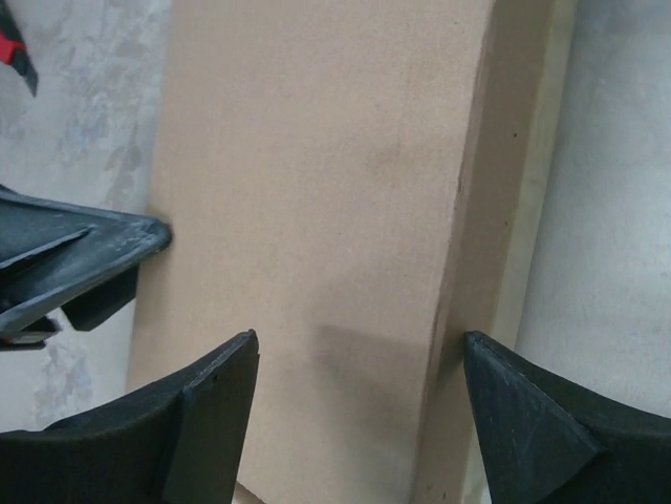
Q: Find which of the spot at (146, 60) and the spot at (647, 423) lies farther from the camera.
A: the spot at (146, 60)
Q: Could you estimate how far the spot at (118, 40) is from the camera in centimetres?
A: 37.6cm
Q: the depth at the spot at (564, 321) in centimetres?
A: 18.8cm
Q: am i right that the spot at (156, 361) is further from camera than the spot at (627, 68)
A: yes
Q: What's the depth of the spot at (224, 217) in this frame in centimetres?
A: 20.4cm
